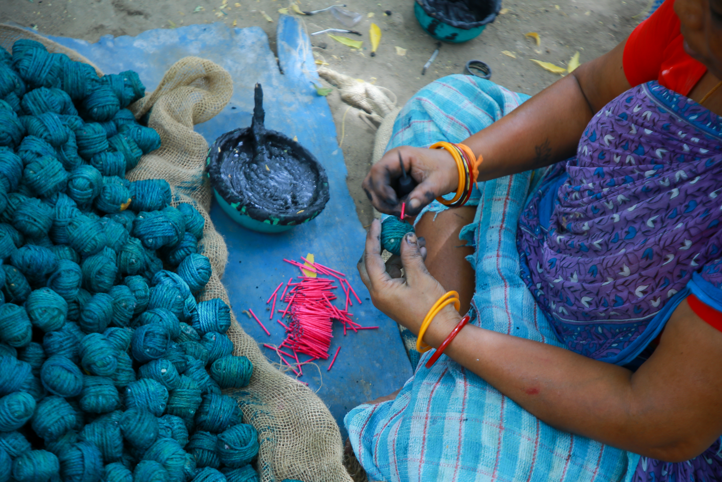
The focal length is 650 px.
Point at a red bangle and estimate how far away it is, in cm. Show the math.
Position in the image: (448, 341)
Edge pixels: (426, 367), (468, 316)
Span in the image = √((468 − 426)² + (367 − 316)²) = 66 px
Physical span ≈ 6.3 cm
Distance from the camera = focal length × physical span ÷ span in the image = 650 × 6.3 ÷ 66 = 62.0 cm
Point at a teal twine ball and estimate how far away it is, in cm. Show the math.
Position in the image: (63, 218)
Edge pixels: (57, 243), (67, 196)
Span in the image = √((67 − 57)² + (243 − 196)²) = 48 px
Physical span ≈ 4.9 cm
Distance from the camera = focal length × physical span ÷ span in the image = 650 × 4.9 ÷ 48 = 66.4 cm
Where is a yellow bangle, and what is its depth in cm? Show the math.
Position in the image: (458, 167)
Edge pixels: (449, 142), (456, 200)
Span in the image = √((456 − 449)² + (200 − 142)²) = 58 px
Physical span ≈ 6.3 cm
Distance from the camera = focal length × physical span ÷ span in the image = 650 × 6.3 ÷ 58 = 70.6 cm
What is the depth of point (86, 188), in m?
0.683
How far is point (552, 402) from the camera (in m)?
0.590
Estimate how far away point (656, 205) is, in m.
0.570
